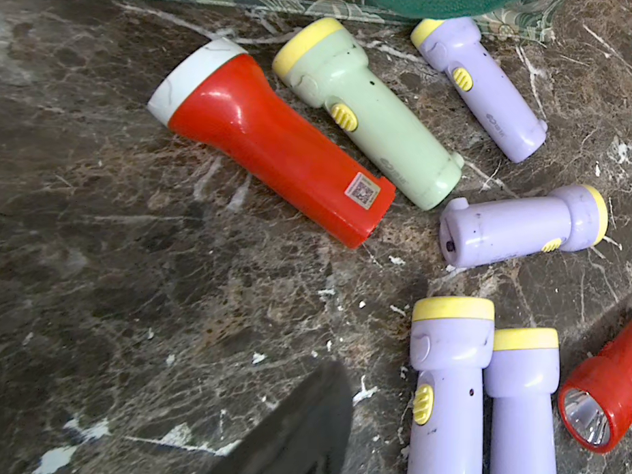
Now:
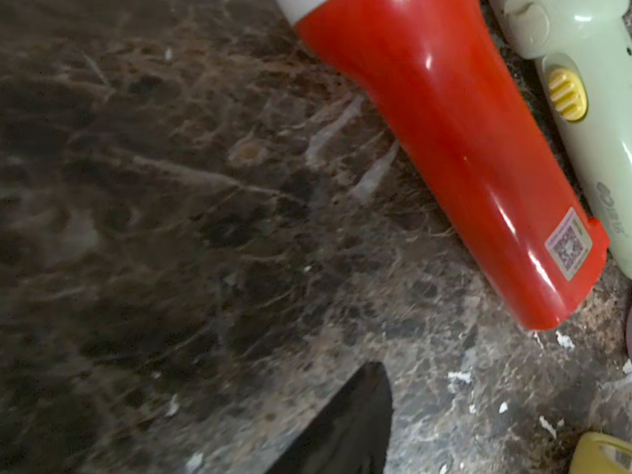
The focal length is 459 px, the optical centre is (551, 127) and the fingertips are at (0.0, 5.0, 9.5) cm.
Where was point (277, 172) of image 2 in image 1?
[179, 207]
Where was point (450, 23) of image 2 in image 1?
[250, 100]
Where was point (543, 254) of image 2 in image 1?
[343, 200]
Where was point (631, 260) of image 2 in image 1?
[416, 196]
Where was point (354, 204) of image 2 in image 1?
[231, 213]
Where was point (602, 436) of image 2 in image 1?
[428, 297]
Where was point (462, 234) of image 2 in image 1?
[306, 213]
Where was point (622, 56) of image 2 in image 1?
[367, 86]
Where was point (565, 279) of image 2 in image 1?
[365, 209]
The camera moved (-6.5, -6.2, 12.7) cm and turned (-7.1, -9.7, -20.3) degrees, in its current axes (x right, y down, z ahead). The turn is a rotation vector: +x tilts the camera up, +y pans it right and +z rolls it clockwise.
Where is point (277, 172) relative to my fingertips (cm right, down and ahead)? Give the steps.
Match in image 1: (179, 207)
Lens distortion: small
With the camera's turn undone = (179, 207) rotated by (7.1, 9.7, 20.3) degrees = (297, 38)
Parallax in y = 38 - 172 = -134 px
Pixels from centre = 38 - 127 = -89 px
Depth = (focal length · move down - pixels from centre · move ahead) / parallax = (459 · (-6.2) - (-89) · 12.7) / (-134) = (-2845.8 - (-1130.3)) / (-134) = -1715.5 / (-134) = 12.8 cm
Right of the camera = (x - centre x) · depth / focal length = (277 - 551) · 12.8 / 459 = -7.6 cm
Down from the camera = (y - centre y) · depth / focal length = (172 - 127) · 12.8 / 459 = 1.3 cm
From the fingertips = (right, down, depth) - fingertips = (-7.6, 1.3, 12.8) - (0.0, 5.0, 9.5) = (-7.6, -3.7, 3.3) cm
Would the fingertips close on that exact spot? no
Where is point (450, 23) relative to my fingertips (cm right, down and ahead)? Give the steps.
Match in image 1: (250, 100)
Lens distortion: small
With the camera's turn undone = (250, 100) rotated by (7.1, 9.7, 20.3) degrees = (378, -36)
Parallax in x = 378 - 450 = -72 px
Pixels from centre = 378 - 551 = -173 px
Depth = (focal length · move right - pixels from centre · move ahead) / parallax = (459 · (-6.5) - (-173) · 12.7) / (-72) = (-2983.5 - (-2197.1)) / (-72) = -786.4 / (-72) = 10.9 cm
Right of the camera ≈ -2.4 cm
Down from the camera ≈ -2.3 cm
From the fingertips = (right, down, depth) - fingertips = (-2.4, -2.3, 10.9) - (0.0, 5.0, 9.5) = (-2.4, -7.3, 1.4) cm
Would the fingertips close on that exact spot? no
